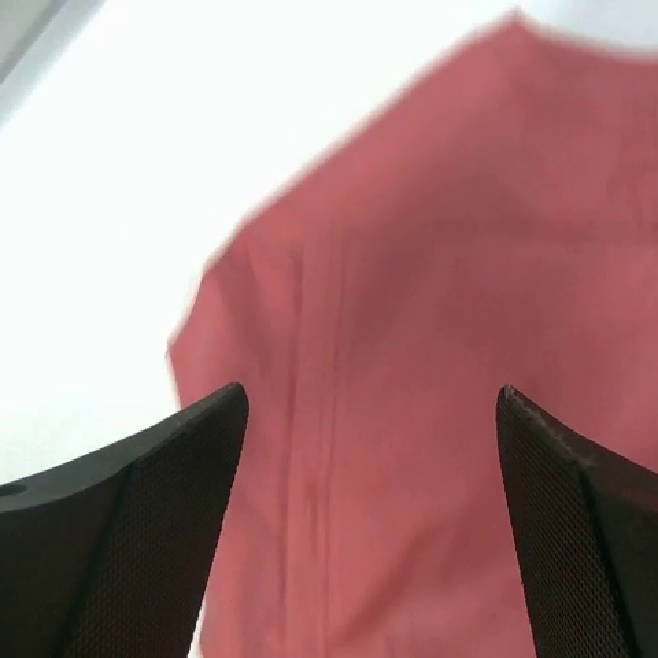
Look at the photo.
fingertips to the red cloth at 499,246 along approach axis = 12 centimetres
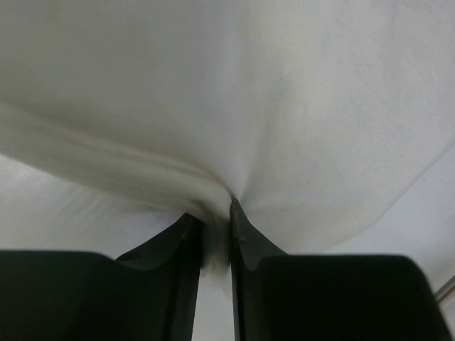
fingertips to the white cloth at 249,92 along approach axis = 3 centimetres
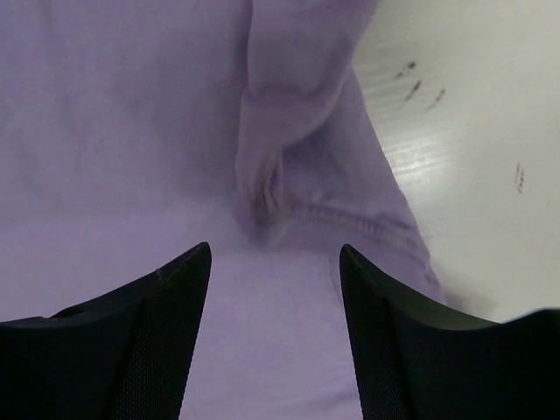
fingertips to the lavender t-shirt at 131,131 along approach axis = 4 centimetres
